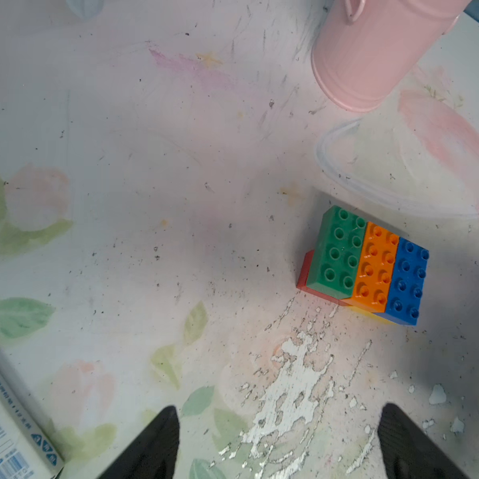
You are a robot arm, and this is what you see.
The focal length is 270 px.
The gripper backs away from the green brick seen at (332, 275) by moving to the left.
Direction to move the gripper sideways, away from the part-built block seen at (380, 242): left.
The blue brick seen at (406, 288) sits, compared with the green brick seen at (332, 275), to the right in the photo.
